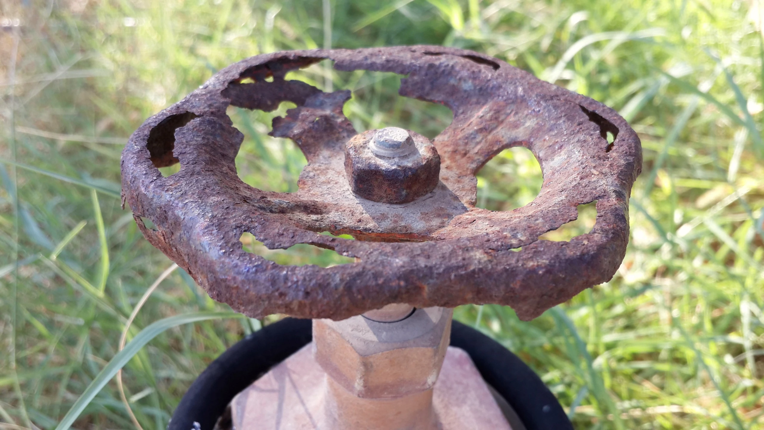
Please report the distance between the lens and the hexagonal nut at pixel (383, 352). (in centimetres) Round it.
It's about 15 centimetres away.

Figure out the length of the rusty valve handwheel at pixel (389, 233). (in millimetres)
74 millimetres or so.

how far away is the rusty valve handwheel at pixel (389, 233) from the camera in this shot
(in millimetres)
Maybe 138 millimetres.

